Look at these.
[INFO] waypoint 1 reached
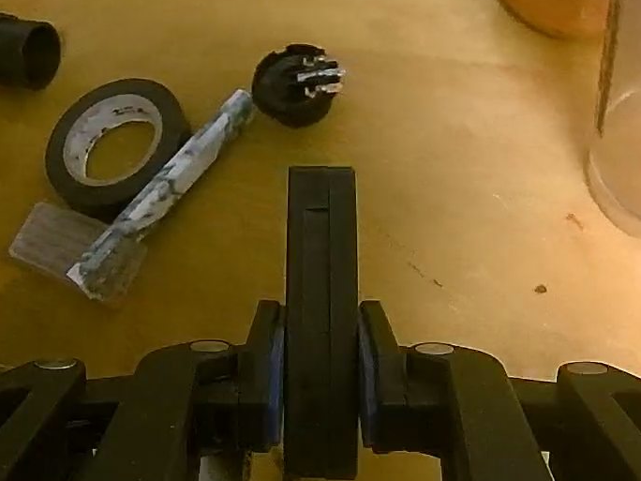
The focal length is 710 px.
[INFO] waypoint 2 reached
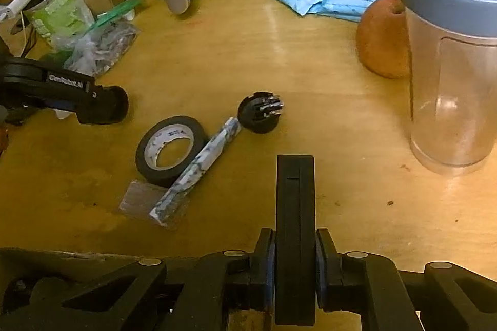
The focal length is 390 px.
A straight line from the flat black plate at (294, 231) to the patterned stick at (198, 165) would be 8.6 in long.
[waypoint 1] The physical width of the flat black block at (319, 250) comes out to 0.5 in.
